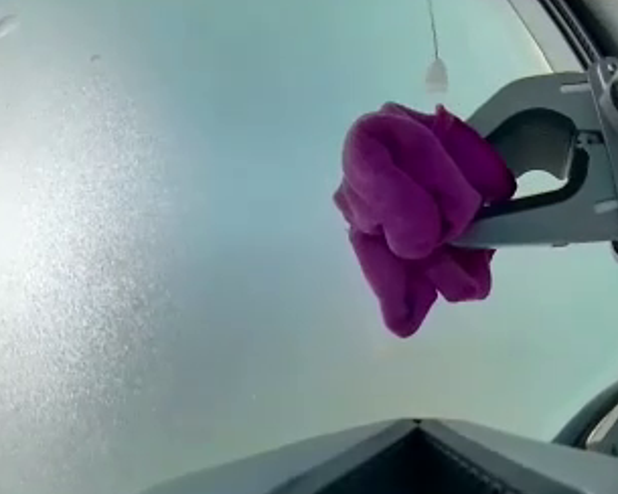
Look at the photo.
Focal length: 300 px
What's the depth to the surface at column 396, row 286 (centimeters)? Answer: Around 14.0 cm.
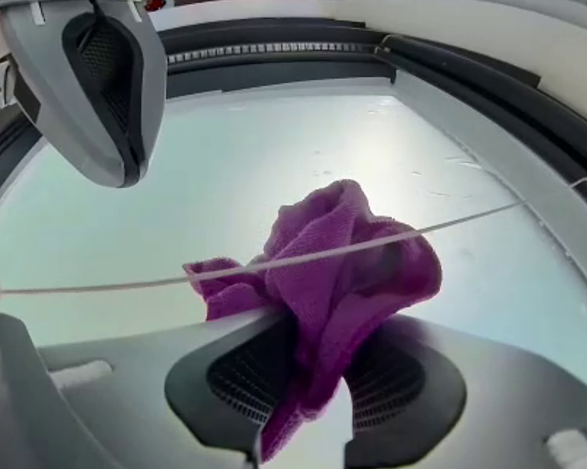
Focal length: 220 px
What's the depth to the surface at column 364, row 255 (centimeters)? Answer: Around 9.5 cm.
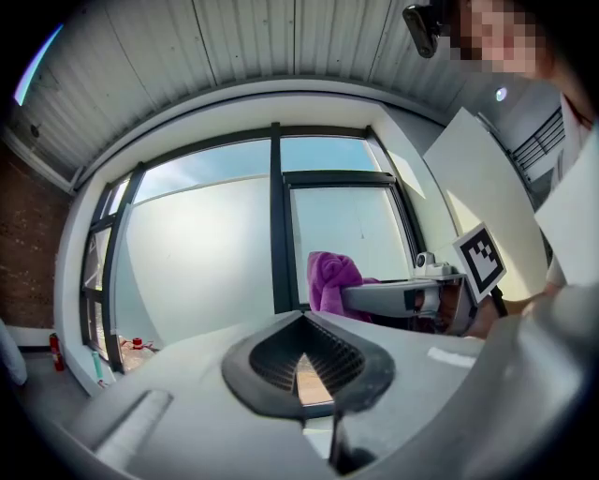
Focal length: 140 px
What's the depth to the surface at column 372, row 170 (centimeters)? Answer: Around 105.5 cm.
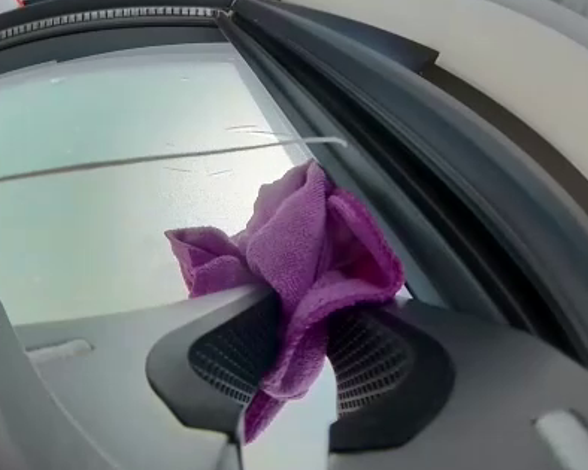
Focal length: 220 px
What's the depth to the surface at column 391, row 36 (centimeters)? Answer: Around 43.4 cm.
